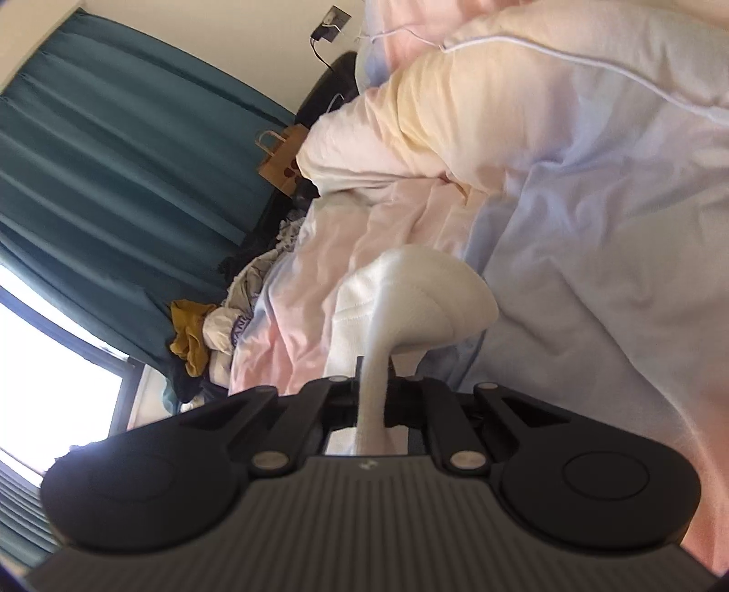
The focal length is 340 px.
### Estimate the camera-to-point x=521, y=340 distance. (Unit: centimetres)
18.9 centimeters

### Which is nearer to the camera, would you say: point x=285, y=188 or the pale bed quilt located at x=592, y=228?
the pale bed quilt located at x=592, y=228

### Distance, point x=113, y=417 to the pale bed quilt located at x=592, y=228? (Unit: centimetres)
190.4 centimeters

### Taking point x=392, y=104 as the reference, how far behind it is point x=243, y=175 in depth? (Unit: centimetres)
120.4 centimeters

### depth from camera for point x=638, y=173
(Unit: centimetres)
15.4 centimeters

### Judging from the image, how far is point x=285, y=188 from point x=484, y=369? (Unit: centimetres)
141.2 centimeters

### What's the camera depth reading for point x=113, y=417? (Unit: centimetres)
122.8 centimeters

